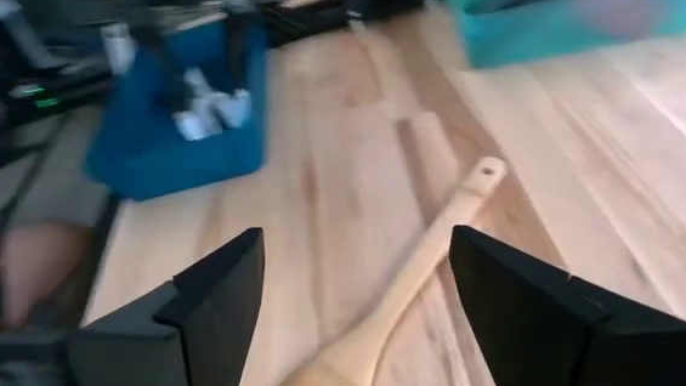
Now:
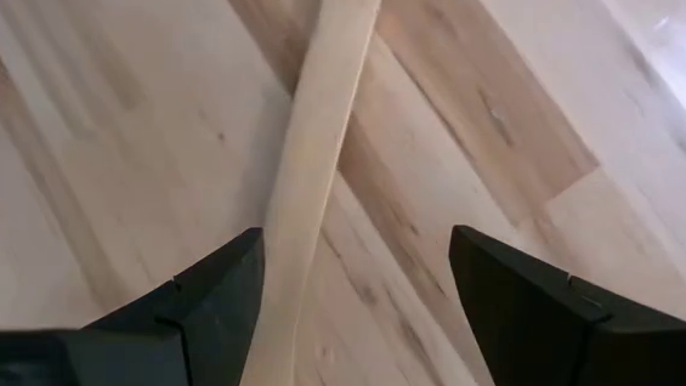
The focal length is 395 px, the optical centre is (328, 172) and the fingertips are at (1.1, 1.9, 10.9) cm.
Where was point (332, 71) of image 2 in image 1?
[446, 225]
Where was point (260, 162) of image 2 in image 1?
[402, 253]
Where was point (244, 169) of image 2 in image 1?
[394, 255]
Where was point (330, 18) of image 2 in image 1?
[453, 205]
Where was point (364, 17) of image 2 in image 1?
[470, 209]
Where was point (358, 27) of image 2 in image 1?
[466, 212]
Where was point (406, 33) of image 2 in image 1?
[492, 223]
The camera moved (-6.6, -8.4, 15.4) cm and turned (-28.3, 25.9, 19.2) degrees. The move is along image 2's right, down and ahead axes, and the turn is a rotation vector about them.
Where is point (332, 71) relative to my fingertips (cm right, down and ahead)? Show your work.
Same point in image 1: (446, 225)
Lens distortion: small
Corrected for the turn = (446, 225) rotated by (28.3, -25.9, -19.2) degrees = (241, 11)
Disparity in x = 241 − 332 = -91 px
Pixels from centre = 241 − 328 = -87 px
Depth = (focal length × move right − pixels from centre × move ahead) / disparity = (395 × (-6.6) − (-87) × 15.4) / (-91) = (-2607 − (-1339.8)) / (-91) = -1267.2 / (-91) = 13.9 cm
Right of the camera = (x − centre x) × depth / focal length = (332 − 328) × 13.9 / 395 = 0.1 cm
Down from the camera = (y − centre y) × depth / focal length = (71 − 172) × 13.9 / 395 = -3.6 cm
Offset = (right, down, depth) − fingertips = (0.1, -3.6, 13.9) − (1.1, 1.9, 10.9) = (-1.0, -5.5, 3.0) cm
Is that point where the fingertips would close? no
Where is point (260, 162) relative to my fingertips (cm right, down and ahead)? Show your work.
Same point in image 1: (402, 253)
Lens distortion: small
Corrected for the turn = (402, 253) rotated by (28.3, -25.9, -19.2) degrees = (208, 55)
Disparity in y = 55 − 162 = -107 px
Pixels from centre = 55 − 172 = -117 px
Depth = (focal length × move down − pixels from centre × move ahead) / disparity = (395 × (-8.4) − (-117) × 15.4) / (-107) = (-3318 − (-1801.8)) / (-107) = -1516.2 / (-107) = 14.2 cm
Right of the camera = (x − centre x) × depth / focal length = (260 − 328) × 14.2 / 395 = -2.4 cm
Down from the camera = (y − centre y) × depth / focal length = (162 − 172) × 14.2 / 395 = -0.4 cm
Offset = (right, down, depth) − fingertips = (-2.4, -0.4, 14.2) − (1.1, 1.9, 10.9) = (-3.5, -2.3, 3.3) cm
Is that point where the fingertips would close? no
